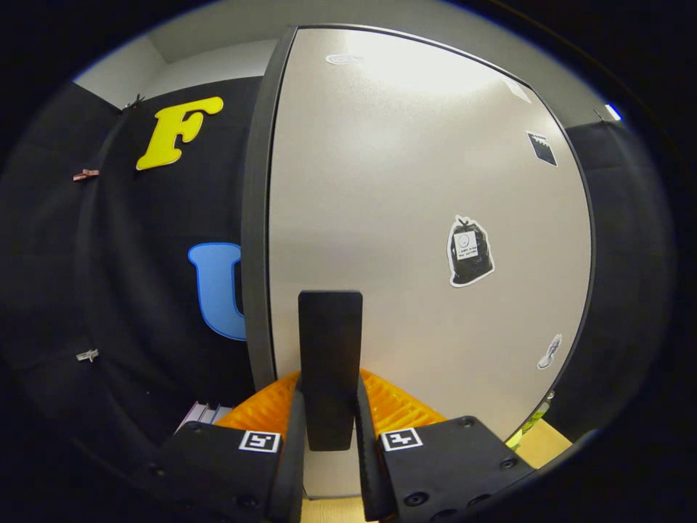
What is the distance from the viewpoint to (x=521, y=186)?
157 millimetres

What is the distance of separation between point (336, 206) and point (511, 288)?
15.2 cm

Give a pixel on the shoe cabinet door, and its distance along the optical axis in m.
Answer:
[412, 189], 0.142 m

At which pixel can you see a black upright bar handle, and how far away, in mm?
(329, 341), 104 mm

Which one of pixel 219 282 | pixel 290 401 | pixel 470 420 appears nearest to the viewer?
pixel 470 420

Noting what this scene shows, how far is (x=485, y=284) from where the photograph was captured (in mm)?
153

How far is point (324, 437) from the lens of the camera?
103 millimetres

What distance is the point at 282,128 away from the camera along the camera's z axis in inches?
5.04

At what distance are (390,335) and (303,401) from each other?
72 mm

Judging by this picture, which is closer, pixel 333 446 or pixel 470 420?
pixel 470 420

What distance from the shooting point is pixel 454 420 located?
63 mm

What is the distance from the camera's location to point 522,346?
166 millimetres

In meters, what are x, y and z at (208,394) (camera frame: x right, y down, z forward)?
(-0.422, 0.467, 0.524)

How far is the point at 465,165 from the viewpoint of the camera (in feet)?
0.484

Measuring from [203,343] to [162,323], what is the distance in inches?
6.03

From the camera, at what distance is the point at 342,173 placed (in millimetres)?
135

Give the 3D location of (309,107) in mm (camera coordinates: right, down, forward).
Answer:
(-24, -123, 130)

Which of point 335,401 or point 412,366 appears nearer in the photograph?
point 335,401

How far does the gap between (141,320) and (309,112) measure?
797mm
